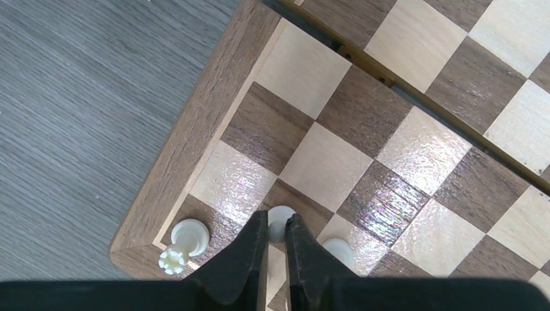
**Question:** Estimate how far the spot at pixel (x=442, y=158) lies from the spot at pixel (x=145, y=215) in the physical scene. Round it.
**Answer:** My estimate is 0.14 m.

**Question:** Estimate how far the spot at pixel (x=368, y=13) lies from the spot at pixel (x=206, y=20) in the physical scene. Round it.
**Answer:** My estimate is 0.08 m.

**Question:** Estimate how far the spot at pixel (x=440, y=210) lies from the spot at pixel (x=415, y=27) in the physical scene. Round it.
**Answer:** My estimate is 0.08 m.

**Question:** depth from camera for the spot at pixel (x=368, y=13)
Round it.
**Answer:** Roughly 0.15 m from the viewpoint.

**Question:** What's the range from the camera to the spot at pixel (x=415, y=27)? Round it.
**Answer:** Estimated at 0.15 m.

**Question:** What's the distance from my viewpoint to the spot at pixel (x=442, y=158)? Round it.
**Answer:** 0.15 m or so.

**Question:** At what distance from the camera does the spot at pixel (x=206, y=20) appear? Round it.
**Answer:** I'd estimate 0.18 m.

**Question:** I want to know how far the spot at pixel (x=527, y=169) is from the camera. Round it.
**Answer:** 0.15 m.

